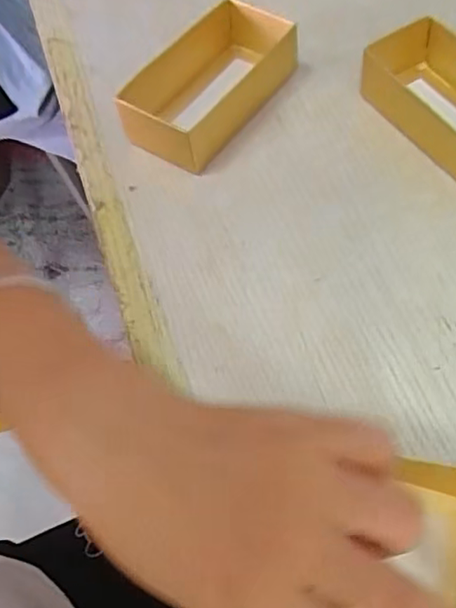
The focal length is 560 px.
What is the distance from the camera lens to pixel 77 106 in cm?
42.5

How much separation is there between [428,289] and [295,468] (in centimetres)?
17.8

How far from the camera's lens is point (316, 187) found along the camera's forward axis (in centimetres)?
35.8

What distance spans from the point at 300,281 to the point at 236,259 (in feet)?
0.130

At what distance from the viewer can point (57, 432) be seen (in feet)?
0.632

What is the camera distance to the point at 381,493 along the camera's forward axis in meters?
0.156

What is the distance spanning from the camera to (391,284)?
12.32 inches

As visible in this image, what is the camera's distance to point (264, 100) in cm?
40.3

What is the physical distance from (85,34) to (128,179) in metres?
0.151

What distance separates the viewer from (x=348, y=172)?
361mm

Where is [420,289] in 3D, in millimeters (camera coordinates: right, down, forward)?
(108, -5, 307)

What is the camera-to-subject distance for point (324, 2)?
0.471 m

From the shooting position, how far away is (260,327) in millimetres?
310

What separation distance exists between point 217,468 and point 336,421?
0.041 meters

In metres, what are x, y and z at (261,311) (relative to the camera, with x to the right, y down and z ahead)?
(0.021, 0.008, 0.317)

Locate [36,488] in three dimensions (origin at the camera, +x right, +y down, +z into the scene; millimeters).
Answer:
(-356, 363, 1075)
